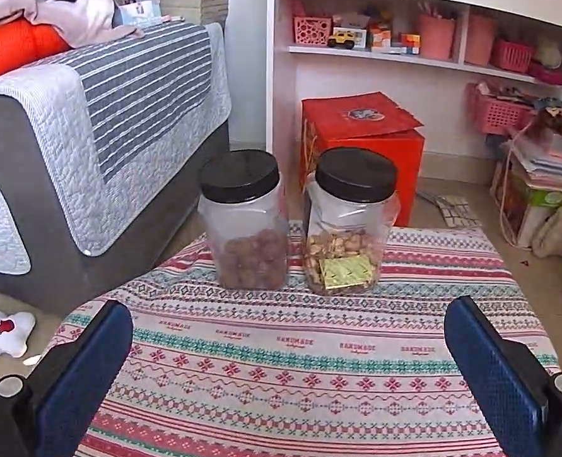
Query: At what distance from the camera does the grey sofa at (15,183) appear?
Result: 51.5 centimetres
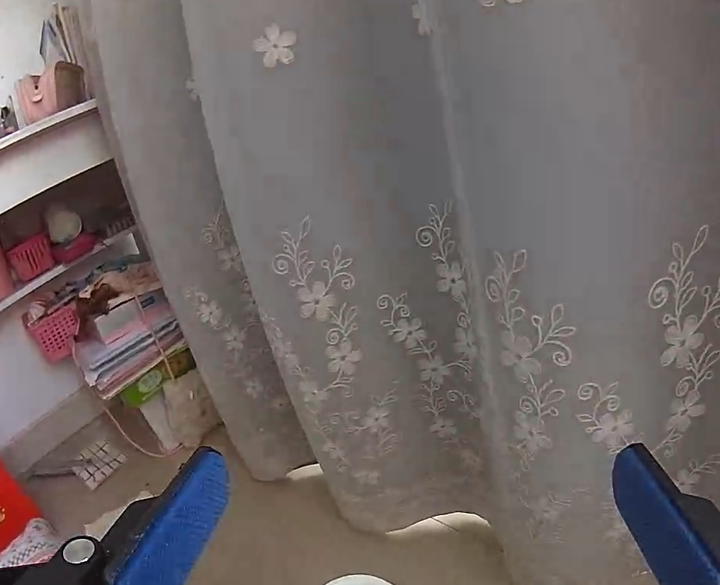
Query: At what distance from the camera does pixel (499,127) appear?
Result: 24.4 centimetres
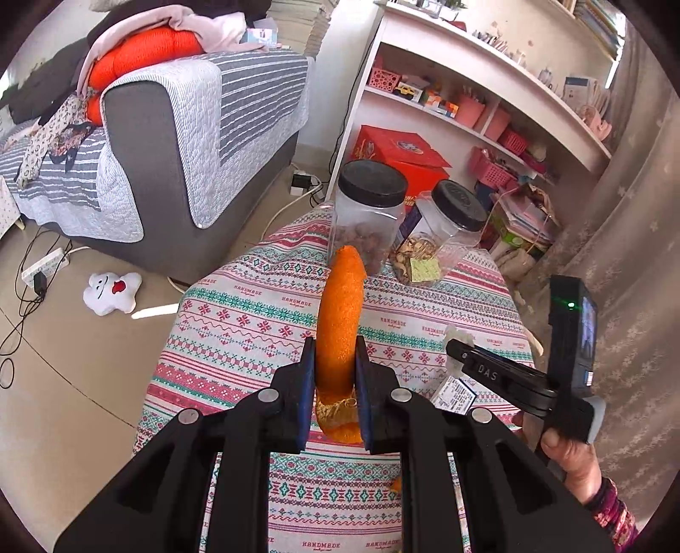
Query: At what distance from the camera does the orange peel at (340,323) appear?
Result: 10.9 centimetres
